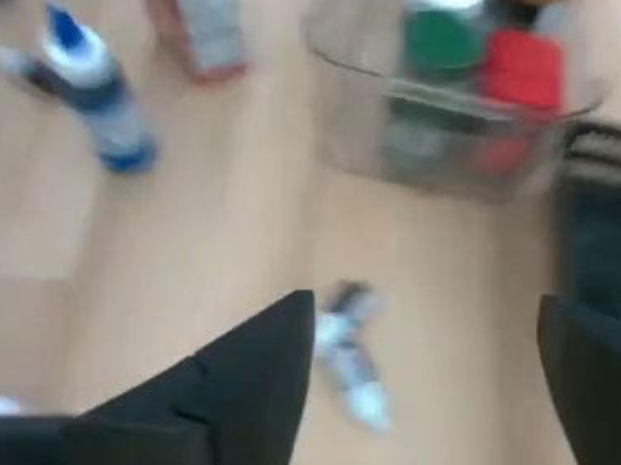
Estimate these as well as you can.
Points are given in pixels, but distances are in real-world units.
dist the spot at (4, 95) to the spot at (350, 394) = 32 cm.
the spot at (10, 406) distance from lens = 29 cm.
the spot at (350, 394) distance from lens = 30 cm.
